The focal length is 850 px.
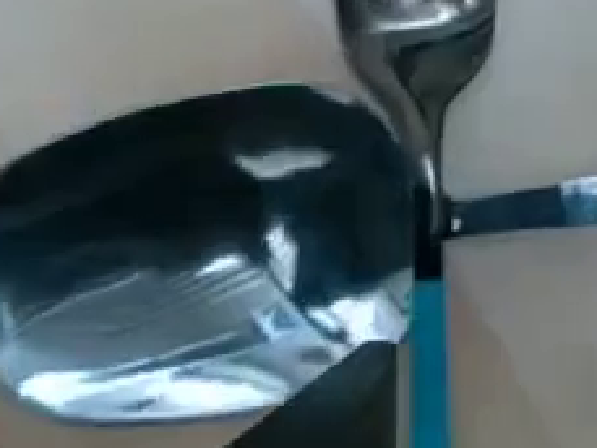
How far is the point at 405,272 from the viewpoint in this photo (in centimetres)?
11.2

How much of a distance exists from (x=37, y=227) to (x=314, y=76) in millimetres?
40

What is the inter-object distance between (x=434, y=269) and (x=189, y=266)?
1.28 inches

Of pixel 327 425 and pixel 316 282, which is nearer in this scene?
pixel 327 425

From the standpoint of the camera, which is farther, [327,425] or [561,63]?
[561,63]

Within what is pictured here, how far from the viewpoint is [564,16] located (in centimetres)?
11.5

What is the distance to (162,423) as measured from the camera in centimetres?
11.6

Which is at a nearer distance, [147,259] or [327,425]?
[327,425]

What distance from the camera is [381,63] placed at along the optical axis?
0.114 metres

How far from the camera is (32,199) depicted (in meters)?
0.111

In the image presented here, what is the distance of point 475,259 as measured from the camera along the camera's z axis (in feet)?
0.388

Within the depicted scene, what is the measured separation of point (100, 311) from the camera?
111mm

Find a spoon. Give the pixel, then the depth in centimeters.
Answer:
(183,272), 11.1 centimeters

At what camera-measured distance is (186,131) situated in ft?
0.358

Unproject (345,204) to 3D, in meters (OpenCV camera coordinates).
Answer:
(0.006, -0.002, 0.110)

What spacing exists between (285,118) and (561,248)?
0.044 meters

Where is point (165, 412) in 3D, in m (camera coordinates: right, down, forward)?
(-0.016, 0.024, 0.113)
